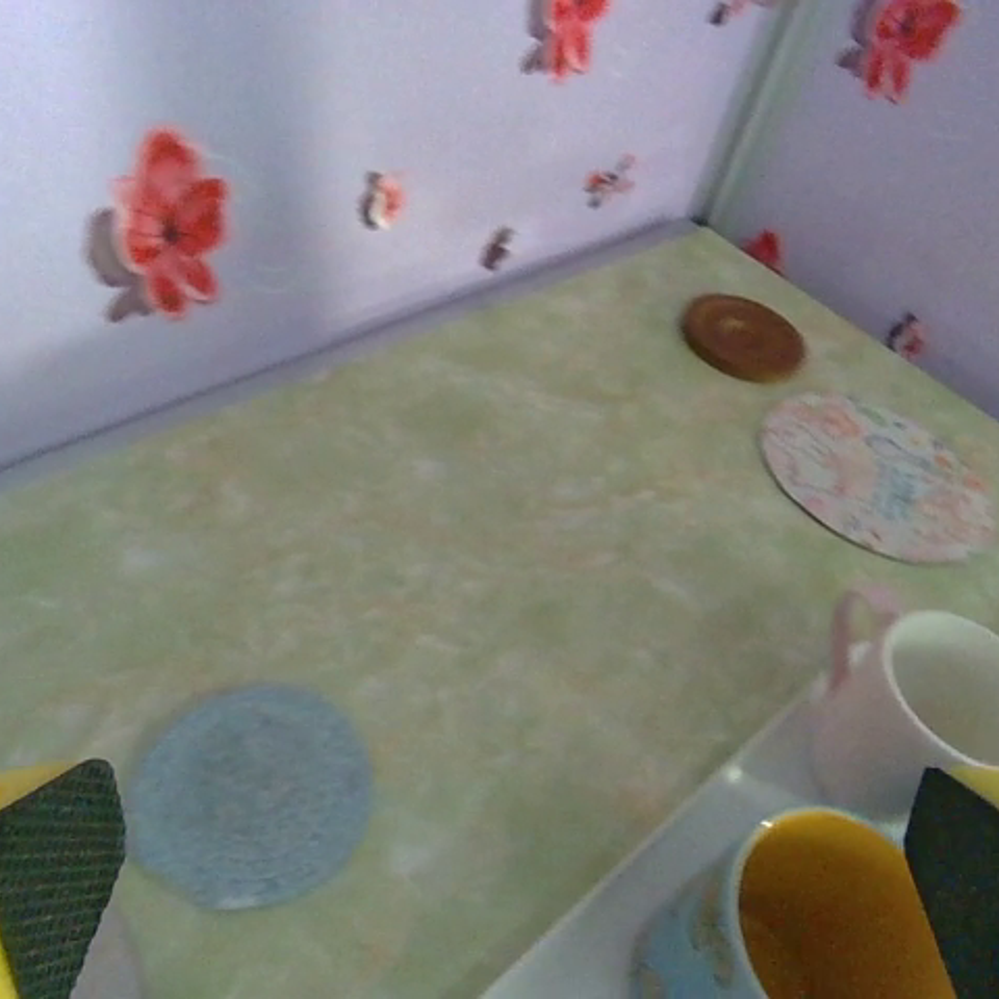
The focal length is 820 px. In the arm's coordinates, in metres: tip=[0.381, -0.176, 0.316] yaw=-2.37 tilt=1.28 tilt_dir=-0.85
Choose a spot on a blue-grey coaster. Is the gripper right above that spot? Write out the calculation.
Blue-grey coaster: at (248, 793)
Spot straight below the gripper: below the image
Error right in the image: about -0.072 m
Error up in the image: about 0.115 m
Image right, in the arm's axes = (cos(yaw), sin(yaw)) = (cos(-2.37), sin(-2.37)) = (-0.717, -0.697)
Image up, in the arm's axes = (-sin(yaw), cos(yaw)) = (0.697, -0.717)
Move = error right * image right + error up * image up = -0.072 * (-0.717, -0.697) + 0.115 * (0.697, -0.717) = (0.132, -0.032) m
Target = tip + move = (0.381, -0.176) + (0.132, -0.032) = (0.513, -0.208) m
Length of the move = sqrt(0.132^2 + (-0.032)^2) = 0.136 m
Lined up (within 0.02 m)? 0.136 >= 0.02, so no
